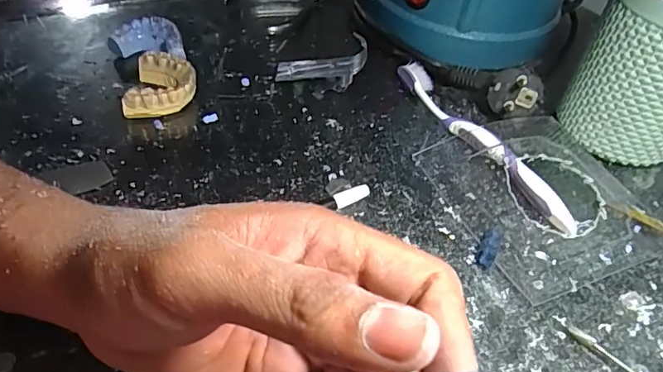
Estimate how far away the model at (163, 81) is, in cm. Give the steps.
Opposite edges: (122, 95), (195, 95)
Physical size parallel to the image plane: about 5.1 cm
Size in pixels = 195 - 122 = 73 px
Focal length: about 480 px
Depth = focal length * physical size / size in pixels = 480 * 5.1 / 73 = 33.5 cm
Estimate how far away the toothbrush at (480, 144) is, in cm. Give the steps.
Opposite edges: (400, 65), (577, 233)
Physical size parallel to the image plane: about 17.0 cm
Size in pixels = sqrt((577 - 400)^2 + (233 - 65)^2) = 244 px
Depth = focal length * physical size / size in pixels = 480 * 17.0 / 244 = 33.4 cm
